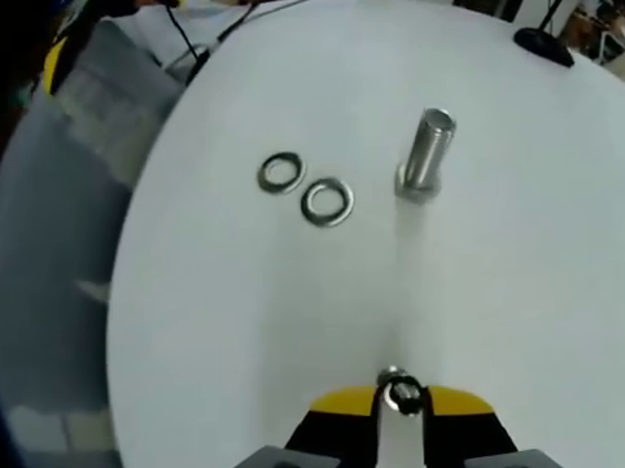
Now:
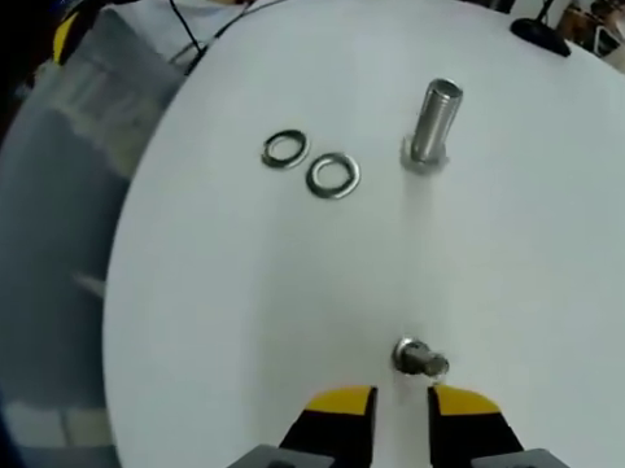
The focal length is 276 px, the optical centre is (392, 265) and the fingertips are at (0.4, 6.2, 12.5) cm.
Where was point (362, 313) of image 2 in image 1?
[355, 335]
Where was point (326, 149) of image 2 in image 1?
[321, 174]
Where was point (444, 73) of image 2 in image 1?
[440, 94]
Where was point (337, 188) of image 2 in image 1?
[331, 215]
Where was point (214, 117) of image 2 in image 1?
[212, 135]
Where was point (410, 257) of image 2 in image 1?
[401, 284]
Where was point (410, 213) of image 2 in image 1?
[403, 239]
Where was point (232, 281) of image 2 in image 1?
[231, 303]
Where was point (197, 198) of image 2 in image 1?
[196, 220]
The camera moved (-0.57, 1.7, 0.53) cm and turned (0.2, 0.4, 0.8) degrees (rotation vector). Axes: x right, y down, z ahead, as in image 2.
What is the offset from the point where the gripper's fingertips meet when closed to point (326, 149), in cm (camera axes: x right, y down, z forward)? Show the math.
Match in image 1: (321, 174)
Lens distortion: too large to triangulate
Estimated depth ≈ 17.3 cm
Right of the camera ≈ -4.6 cm
Down from the camera ≈ -8.0 cm
From the fingertips = (right, down, depth) − fingertips = (-4.6, -8.0, 17.3) − (0.4, 6.2, 12.5) = (-5.0, -14.2, 4.8) cm
Between the fingers? no
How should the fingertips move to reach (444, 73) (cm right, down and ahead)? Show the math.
Match in image 1: (440, 94)
Lens distortion: too large to triangulate
Estimated depth ≈ 21.1 cm
Right of the camera ≈ 4.8 cm
Down from the camera ≈ -18.2 cm
From the fingertips = (right, down, depth) − fingertips = (4.8, -18.2, 21.1) − (0.4, 6.2, 12.5) = (4.4, -24.4, 8.6) cm
Between the fingers? no
